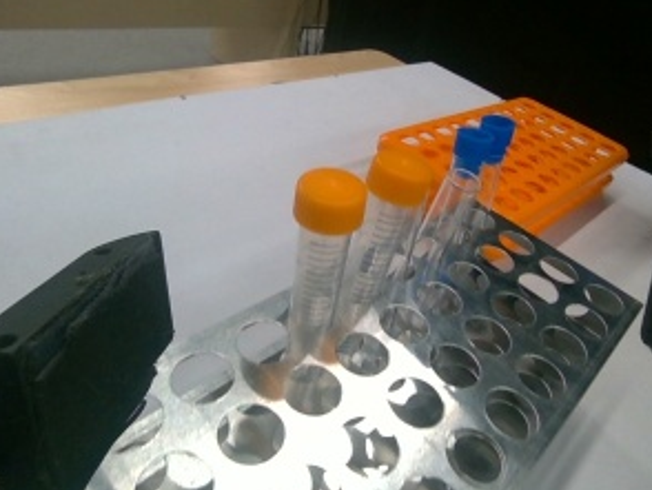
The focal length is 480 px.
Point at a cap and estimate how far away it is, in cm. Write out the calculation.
Position in the image: (329, 200)
Edge pixels: (295, 196), (365, 205)
Apparent size = √((365 - 295)² + (205 - 196)²) = 71 px
Actual size ≈ 2.0 cm
Distance from the camera = focal length · actual size / apparent size = 480 · 2.0 / 71 = 13.5 cm
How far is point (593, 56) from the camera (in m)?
1.094
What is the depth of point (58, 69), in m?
1.838
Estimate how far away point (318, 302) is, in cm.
16.1
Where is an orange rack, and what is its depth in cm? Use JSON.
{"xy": [562, 158], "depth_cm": 40.4}
